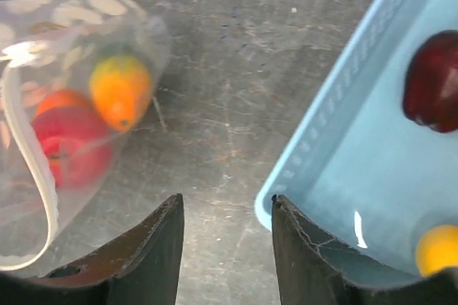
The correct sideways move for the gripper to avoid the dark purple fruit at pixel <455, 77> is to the left.
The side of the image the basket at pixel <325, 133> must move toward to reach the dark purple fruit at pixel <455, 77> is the right.
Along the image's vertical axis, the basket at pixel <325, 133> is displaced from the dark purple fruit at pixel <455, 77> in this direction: down.
